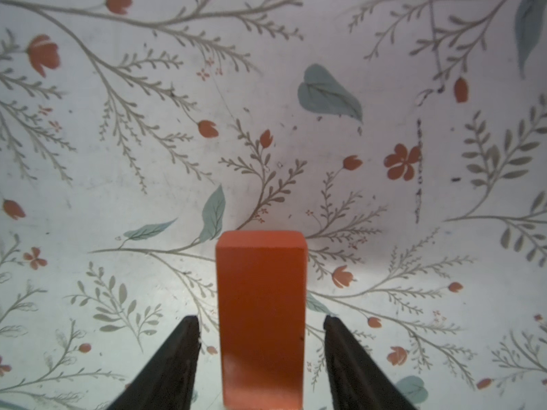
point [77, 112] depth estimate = 10.3 cm.
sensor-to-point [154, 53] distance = 9.9 cm.
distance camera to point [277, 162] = 11.0 cm.
